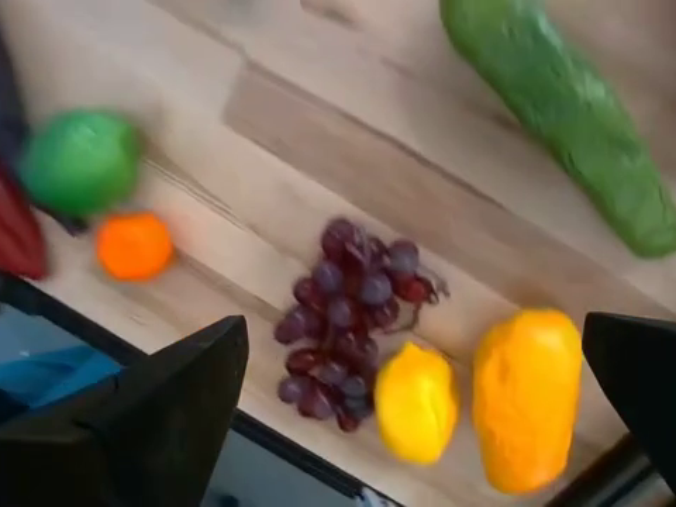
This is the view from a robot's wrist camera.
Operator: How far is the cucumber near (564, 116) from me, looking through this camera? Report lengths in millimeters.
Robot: 186mm
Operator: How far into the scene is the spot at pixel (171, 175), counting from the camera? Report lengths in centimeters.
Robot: 28.6cm
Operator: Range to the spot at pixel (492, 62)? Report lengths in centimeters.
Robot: 18.9cm
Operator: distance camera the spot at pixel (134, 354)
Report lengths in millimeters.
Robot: 343mm
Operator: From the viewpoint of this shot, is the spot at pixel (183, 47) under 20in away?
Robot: Yes
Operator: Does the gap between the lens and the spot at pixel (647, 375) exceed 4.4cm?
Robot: Yes
